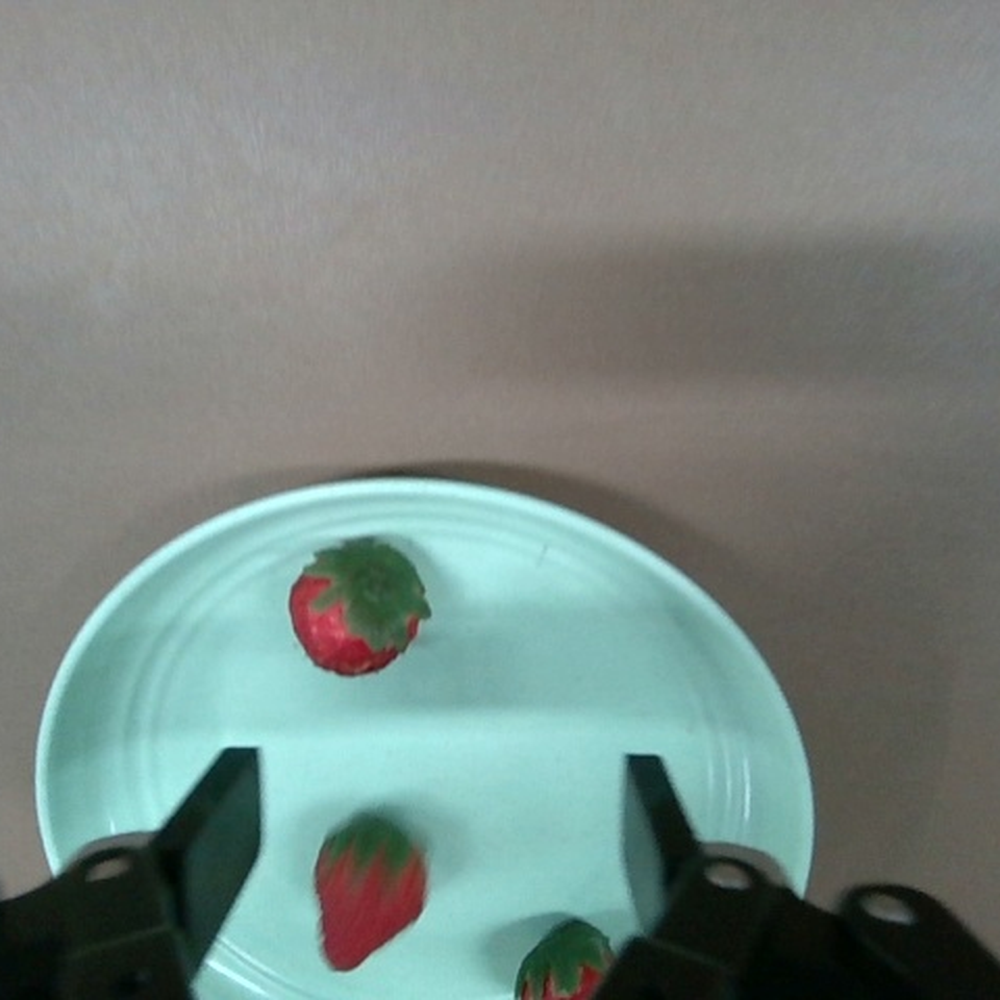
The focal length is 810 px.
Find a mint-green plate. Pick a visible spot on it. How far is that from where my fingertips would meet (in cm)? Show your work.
Where the fingertips would meet: pixel (441, 814), depth ≈ 16.4 cm
Mint-green plate: pixel (571, 655), depth ≈ 21.2 cm
Ahead = object depth − fingertip depth = 21.2 − 16.4 = 4.8 cm
Right of the fingertips ≈ 3.1 cm
Down from the fingertips ≈ -2.4 cm
Total distance = √(ahead² + right² + down²) = √(4.8² + 3.1² + (-2.4)²) = 6.2 cm
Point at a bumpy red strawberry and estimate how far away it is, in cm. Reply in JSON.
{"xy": [571, 959], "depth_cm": 22.7}
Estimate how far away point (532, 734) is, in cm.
22.1
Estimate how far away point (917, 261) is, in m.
0.18
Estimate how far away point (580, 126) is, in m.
0.18
